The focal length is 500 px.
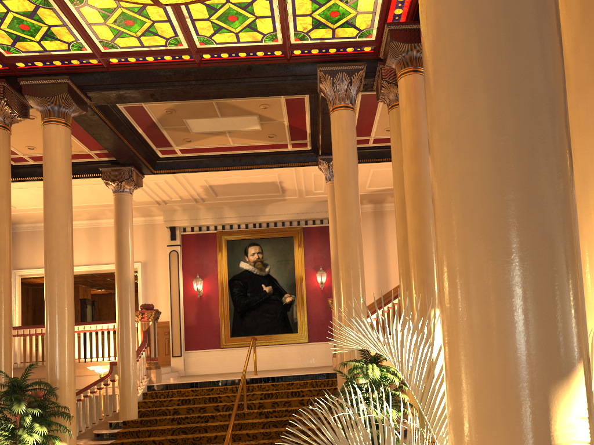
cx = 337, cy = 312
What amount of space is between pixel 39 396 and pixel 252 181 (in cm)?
666

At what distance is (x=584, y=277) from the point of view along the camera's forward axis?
7.07ft

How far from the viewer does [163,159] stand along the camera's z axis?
34.0ft

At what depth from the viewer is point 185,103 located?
823 centimetres

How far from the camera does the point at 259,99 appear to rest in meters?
8.20

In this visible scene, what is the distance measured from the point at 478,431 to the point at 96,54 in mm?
7483

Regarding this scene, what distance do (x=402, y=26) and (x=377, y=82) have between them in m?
1.17

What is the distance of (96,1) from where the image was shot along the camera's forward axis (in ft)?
18.8

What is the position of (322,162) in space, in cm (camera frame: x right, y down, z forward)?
(-33, -299, 1004)

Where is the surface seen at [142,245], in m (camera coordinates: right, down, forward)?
(-5.82, -1.98, 15.08)

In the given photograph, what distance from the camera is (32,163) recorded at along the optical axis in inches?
401

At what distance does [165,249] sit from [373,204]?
638cm

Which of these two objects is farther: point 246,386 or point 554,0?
point 246,386

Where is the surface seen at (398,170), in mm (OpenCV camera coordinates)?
(820, -1954, 6950)

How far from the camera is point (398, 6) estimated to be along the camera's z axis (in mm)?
6183

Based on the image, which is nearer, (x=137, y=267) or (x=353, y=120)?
(x=353, y=120)

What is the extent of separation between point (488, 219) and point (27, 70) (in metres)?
8.06

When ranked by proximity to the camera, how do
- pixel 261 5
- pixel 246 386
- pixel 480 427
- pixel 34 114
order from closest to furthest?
pixel 480 427 < pixel 261 5 < pixel 34 114 < pixel 246 386

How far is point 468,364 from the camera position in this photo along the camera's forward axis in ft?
3.88

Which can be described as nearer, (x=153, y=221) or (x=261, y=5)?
(x=261, y=5)

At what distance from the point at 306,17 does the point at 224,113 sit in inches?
113

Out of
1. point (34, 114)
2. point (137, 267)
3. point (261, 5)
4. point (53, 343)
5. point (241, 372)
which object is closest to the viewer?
point (261, 5)

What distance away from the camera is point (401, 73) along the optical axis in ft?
20.4
